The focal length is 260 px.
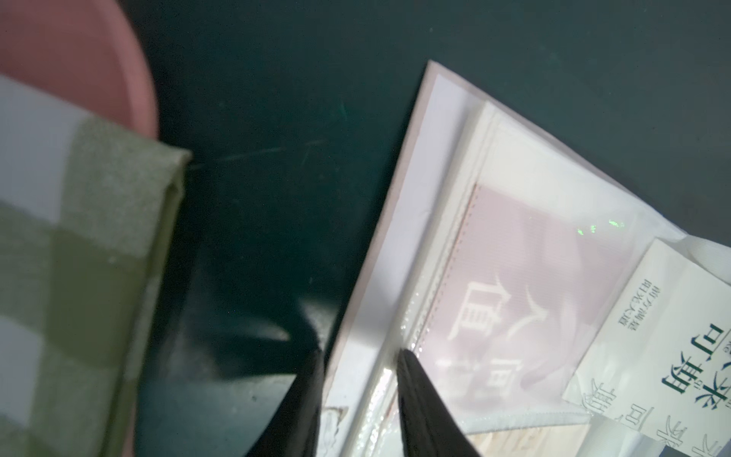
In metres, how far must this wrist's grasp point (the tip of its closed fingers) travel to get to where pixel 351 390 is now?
0.009

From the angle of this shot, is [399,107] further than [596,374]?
No

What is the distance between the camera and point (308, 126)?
0.07m

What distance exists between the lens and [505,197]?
0.10 metres

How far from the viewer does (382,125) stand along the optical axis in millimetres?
77

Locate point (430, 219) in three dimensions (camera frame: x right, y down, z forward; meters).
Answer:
(0.024, -0.001, 0.090)

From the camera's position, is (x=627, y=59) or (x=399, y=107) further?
(x=627, y=59)

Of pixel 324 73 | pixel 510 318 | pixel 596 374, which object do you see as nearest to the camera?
pixel 324 73

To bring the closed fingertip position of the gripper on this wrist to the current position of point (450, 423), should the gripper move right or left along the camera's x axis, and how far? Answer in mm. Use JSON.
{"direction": "right", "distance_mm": 21}

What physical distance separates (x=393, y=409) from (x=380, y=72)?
0.11m

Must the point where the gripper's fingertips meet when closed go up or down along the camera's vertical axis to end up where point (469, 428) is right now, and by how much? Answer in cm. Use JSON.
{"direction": "down", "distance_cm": 4.1}

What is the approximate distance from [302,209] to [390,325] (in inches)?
2.02

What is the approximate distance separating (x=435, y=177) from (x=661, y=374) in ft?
0.65

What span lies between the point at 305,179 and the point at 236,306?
0.04 metres

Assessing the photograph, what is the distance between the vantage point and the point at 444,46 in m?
0.08

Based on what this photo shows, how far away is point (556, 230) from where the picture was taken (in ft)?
0.36

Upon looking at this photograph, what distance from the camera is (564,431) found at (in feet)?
0.48

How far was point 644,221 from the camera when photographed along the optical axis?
0.13 metres

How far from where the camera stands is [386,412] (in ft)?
0.33

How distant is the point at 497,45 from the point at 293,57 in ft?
0.21

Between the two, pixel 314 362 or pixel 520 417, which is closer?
pixel 314 362

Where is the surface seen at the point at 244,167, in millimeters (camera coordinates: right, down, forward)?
(-31, -14, 68)

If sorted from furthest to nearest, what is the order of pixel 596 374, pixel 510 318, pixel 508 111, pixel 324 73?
pixel 596 374 → pixel 510 318 → pixel 508 111 → pixel 324 73

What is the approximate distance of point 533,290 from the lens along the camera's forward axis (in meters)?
0.11

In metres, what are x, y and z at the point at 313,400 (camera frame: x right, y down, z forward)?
(-0.014, 0.049, 0.075)

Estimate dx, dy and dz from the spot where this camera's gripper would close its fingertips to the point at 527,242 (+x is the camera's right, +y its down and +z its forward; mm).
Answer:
(68, -43, 11)
